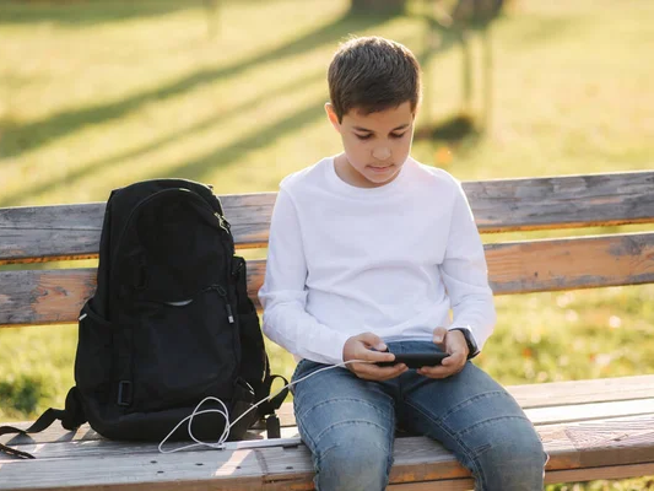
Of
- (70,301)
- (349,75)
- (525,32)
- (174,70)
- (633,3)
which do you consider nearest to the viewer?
(349,75)

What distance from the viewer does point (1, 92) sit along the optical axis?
37.3 ft

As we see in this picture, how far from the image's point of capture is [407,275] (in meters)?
2.91

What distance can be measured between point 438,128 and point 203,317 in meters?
7.50

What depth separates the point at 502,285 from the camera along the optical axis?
3.47 m

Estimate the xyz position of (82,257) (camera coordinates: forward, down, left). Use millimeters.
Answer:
(3245, 42, 879)

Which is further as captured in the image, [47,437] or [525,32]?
[525,32]

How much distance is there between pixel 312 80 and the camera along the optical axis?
12473mm

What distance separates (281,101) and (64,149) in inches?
128

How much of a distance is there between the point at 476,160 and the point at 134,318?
21.9 ft

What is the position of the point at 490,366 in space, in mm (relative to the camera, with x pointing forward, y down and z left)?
(4769, 644, -870)

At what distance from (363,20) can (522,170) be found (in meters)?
8.59

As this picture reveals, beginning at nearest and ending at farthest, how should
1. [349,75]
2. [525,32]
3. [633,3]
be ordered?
1. [349,75]
2. [525,32]
3. [633,3]

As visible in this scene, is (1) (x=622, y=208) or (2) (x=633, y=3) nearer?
(1) (x=622, y=208)

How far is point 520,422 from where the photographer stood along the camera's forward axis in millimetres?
2522

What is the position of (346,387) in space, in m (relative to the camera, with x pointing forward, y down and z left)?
(2.65, 0.42, -0.06)

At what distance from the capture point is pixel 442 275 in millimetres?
3012

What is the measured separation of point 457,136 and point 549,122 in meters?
1.38

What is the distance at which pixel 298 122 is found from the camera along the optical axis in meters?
10.6

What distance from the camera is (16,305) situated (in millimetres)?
3210

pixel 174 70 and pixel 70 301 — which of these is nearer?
pixel 70 301

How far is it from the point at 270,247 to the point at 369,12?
47.5 ft

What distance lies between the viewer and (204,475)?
7.94ft
